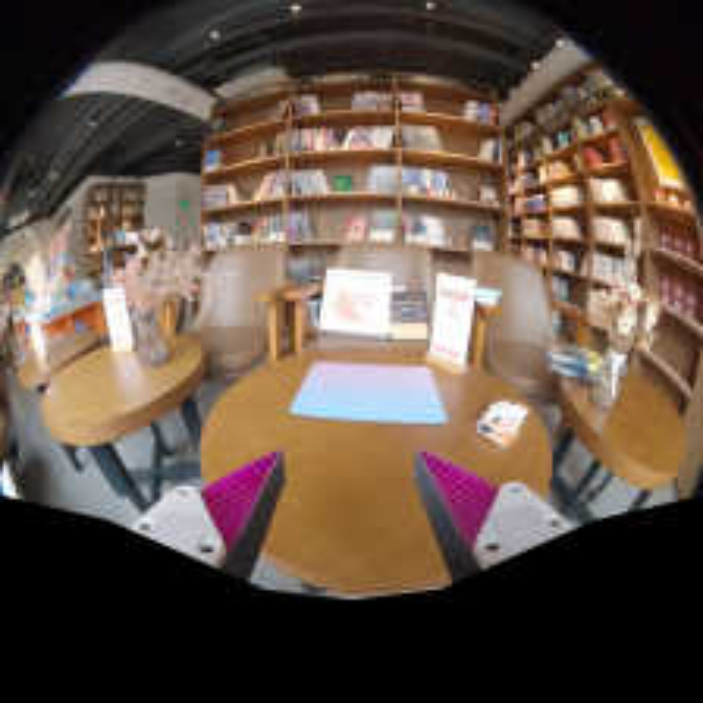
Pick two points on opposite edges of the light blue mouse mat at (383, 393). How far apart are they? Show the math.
Physical span: about 26.8 cm
Opposite edges: (300, 389), (441, 397)
Apparent span = sqrt((441 - 300)^2 + (397 - 389)^2) = 141 px
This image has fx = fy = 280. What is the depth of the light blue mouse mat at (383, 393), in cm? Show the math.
Distance = focal length * physical span / apparent span = 280 * 26.8 / 141 = 53.2 cm
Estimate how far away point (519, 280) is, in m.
1.113
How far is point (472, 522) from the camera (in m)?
0.079
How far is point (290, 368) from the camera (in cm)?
60.2
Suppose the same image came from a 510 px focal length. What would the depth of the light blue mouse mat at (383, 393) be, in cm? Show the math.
Distance = focal length * physical span / apparent span = 510 * 26.8 / 141 = 96.9 cm
